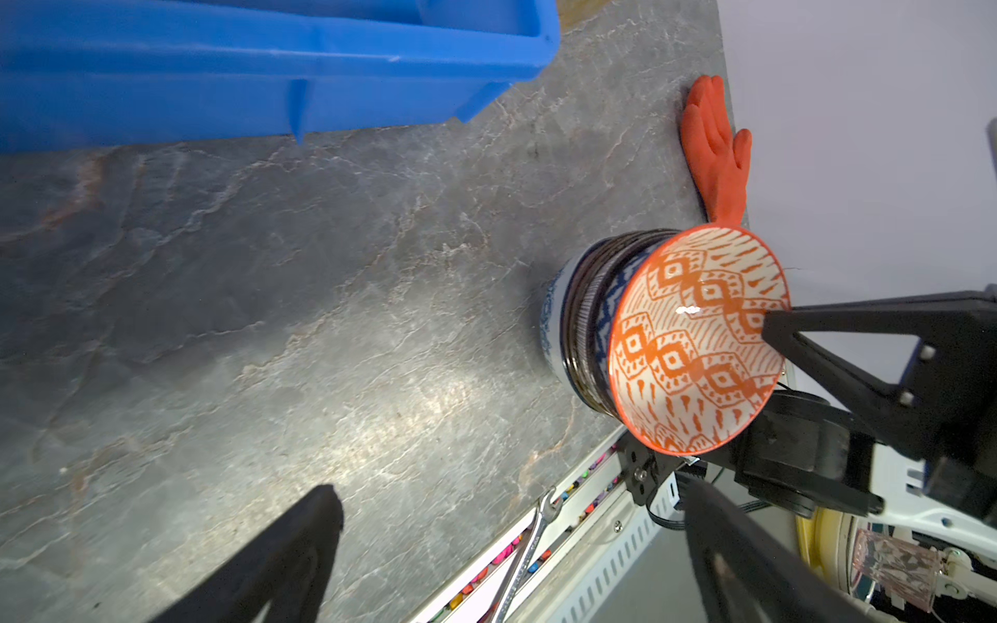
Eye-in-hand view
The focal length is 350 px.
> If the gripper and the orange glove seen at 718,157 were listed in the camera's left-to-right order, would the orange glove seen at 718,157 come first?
no
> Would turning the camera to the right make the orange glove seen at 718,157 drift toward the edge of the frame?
no
